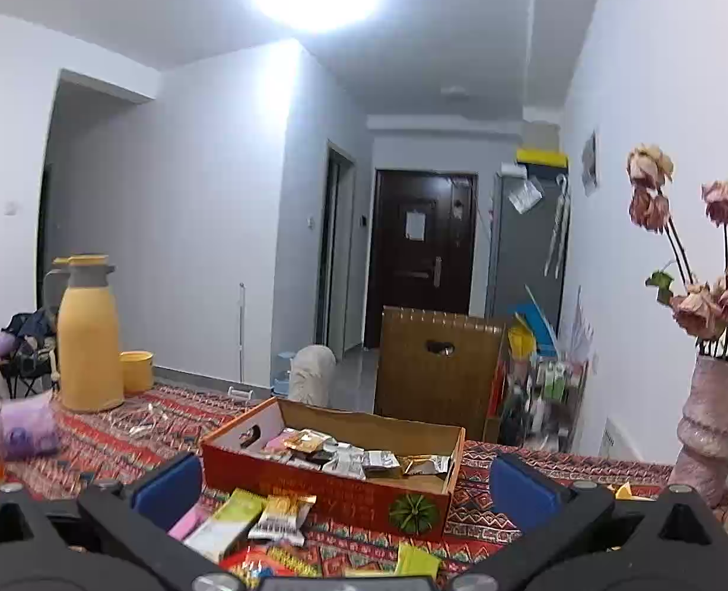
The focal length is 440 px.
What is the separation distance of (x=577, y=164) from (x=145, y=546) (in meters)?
3.075

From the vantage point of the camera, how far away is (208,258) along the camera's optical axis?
10.483ft

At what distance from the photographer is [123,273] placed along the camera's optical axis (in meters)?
3.476

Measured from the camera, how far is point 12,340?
189.0 centimetres

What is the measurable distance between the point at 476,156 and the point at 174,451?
476.8 centimetres

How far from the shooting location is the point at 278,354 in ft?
10.607

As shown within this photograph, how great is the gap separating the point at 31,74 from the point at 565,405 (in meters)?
3.856

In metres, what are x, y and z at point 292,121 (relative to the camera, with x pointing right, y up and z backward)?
(-0.511, 1.305, -3.070)

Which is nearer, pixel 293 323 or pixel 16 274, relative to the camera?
pixel 16 274

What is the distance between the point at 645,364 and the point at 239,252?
8.836 feet

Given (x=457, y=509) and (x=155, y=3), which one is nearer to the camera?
(x=457, y=509)

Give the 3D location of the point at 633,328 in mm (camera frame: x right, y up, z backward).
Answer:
(952, -88, -1344)

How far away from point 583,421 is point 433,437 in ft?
5.017

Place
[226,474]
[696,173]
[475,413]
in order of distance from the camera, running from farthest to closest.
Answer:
1. [475,413]
2. [696,173]
3. [226,474]

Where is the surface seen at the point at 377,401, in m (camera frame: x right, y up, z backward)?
(0.045, -0.341, -1.401)

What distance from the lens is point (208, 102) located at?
123.62 inches

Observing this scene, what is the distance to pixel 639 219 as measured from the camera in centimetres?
56.0

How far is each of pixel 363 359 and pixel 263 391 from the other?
66.72 inches

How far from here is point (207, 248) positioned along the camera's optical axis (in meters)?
3.195

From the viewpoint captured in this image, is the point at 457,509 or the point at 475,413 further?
the point at 475,413

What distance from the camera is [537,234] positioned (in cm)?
298.9

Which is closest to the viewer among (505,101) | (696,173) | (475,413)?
(696,173)

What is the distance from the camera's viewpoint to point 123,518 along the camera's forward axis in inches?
2.53
